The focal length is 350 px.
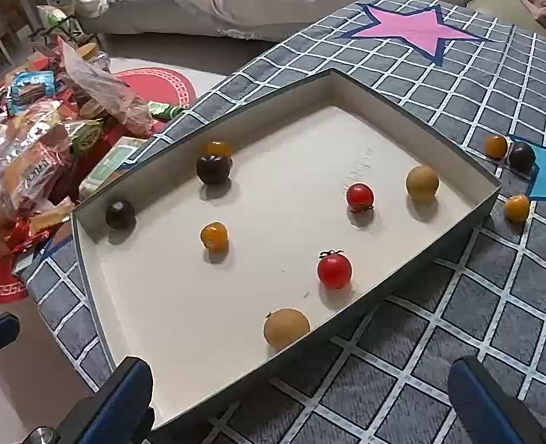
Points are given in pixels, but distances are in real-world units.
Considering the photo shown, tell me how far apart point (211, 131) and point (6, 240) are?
49.9 cm

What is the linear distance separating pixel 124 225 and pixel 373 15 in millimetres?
487

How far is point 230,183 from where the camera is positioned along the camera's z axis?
0.986 feet

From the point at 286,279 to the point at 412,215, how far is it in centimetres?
10.6

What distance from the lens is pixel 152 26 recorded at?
5.530ft

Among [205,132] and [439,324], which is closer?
[439,324]

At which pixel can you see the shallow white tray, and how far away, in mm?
(216, 327), 225 mm

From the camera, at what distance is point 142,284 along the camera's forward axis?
0.841 ft

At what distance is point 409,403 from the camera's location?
176 millimetres

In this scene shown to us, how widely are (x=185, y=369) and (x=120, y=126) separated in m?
0.630

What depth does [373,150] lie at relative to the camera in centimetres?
29.6

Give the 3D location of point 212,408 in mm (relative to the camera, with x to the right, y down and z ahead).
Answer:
(-36, 105, 180)

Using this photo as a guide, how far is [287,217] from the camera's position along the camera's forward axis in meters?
0.268

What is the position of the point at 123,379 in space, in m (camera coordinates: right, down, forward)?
(-0.044, 0.044, 0.088)

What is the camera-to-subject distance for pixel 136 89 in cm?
86.8

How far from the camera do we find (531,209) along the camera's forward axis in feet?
0.773

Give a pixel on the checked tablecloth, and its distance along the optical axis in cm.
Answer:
(365, 442), 16.7 cm

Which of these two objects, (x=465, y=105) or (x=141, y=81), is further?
(x=141, y=81)

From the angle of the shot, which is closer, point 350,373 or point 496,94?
point 350,373
